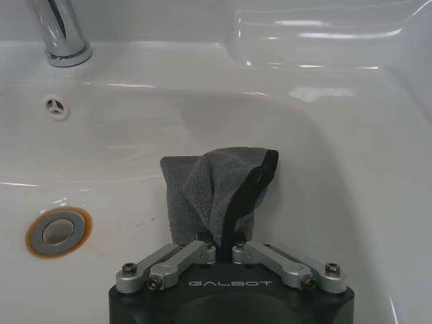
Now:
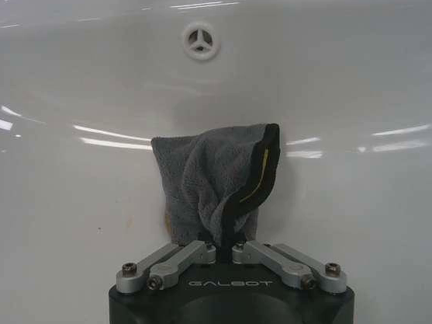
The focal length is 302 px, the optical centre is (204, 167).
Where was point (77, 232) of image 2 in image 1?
out of view
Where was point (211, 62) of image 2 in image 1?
[59, 121]
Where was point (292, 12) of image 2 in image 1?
[106, 94]
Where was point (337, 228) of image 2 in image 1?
[145, 236]
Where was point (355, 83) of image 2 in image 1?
[153, 139]
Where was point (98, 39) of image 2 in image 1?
out of view
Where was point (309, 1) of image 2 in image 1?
[115, 89]
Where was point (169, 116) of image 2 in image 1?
[35, 158]
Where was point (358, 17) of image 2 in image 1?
[145, 100]
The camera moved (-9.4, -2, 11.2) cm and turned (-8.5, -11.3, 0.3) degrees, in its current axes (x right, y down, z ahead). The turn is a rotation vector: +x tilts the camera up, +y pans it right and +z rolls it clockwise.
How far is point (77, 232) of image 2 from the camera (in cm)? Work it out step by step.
Match in image 1: out of view, so can't triangulate
Estimated depth ≈ 25.3 cm
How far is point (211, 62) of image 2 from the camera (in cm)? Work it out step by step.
Match in image 1: (59, 121)
Lens distortion: small
Without the rotation = (59, 121) rotated by (8.5, 11.3, -0.3) degrees = (123, 79)
Shift in x = 123 − 211 = -88 px
Pixels from centre = 123 − 204 = -81 px
Depth = (focal length × move right − pixels from centre × move ahead) / shift = (302 × (-9.4) − (-81) × 11.2) / (-88) = (-2838.8 − (-907.2)) / (-88) = -1931.6 / (-88) = 21.9 cm
